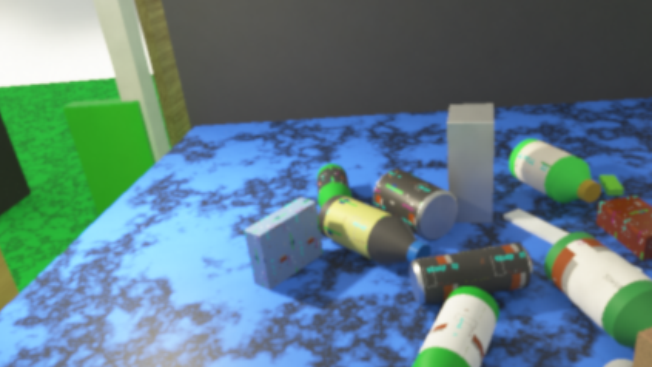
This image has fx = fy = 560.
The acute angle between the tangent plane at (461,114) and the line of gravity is 89 deg.
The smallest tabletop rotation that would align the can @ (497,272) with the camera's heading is 86 deg.
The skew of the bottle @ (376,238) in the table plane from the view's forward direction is 37 deg.
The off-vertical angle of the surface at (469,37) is 0 deg.
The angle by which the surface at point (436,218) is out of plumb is 0 deg.
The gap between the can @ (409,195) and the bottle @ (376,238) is 15 mm.
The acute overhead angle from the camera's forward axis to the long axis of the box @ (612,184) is 13 deg.
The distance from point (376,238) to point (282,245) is 120 mm.
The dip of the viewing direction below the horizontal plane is 24 deg.
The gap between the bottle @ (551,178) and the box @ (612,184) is 33 mm.
